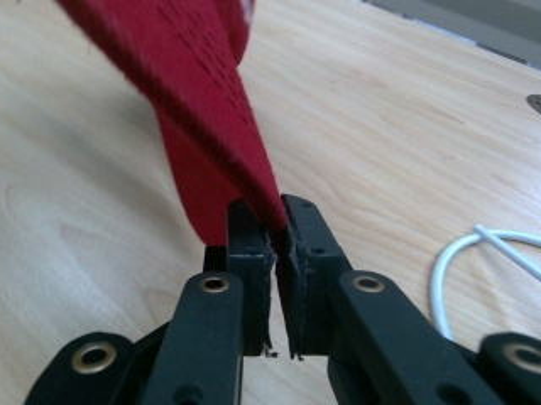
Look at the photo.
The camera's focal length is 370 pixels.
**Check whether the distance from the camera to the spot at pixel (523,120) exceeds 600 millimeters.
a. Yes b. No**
b

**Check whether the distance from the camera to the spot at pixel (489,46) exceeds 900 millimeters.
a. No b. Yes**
b

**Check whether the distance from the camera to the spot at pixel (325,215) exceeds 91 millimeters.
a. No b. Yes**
b

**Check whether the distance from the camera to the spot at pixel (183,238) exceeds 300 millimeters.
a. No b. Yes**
a

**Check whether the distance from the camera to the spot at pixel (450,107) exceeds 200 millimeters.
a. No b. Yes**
b

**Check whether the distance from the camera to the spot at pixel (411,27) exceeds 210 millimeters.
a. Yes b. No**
a

